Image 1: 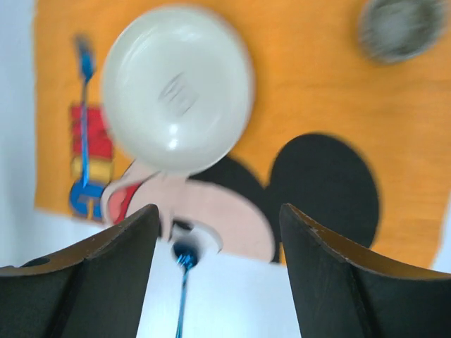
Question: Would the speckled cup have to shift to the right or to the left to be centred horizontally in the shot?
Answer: left

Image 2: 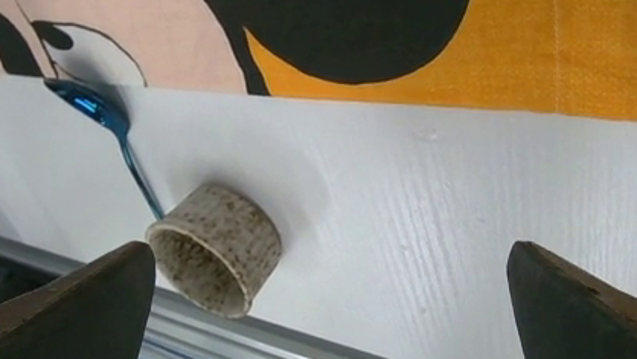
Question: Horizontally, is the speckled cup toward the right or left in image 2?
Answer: left

